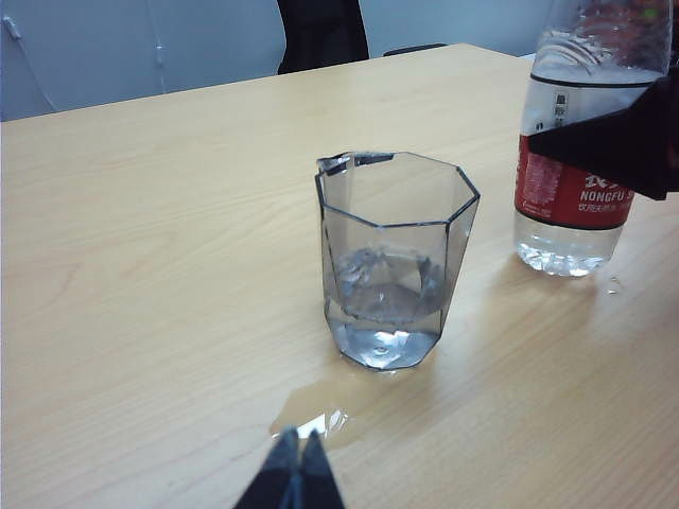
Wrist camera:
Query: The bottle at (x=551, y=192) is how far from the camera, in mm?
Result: 299 millimetres
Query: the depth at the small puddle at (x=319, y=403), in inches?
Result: 10.0 inches
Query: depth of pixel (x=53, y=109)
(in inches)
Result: 63.8 inches
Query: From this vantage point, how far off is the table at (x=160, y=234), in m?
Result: 0.387 metres
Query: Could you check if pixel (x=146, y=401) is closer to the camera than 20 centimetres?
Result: no
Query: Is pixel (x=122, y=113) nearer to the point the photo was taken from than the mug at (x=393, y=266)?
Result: no
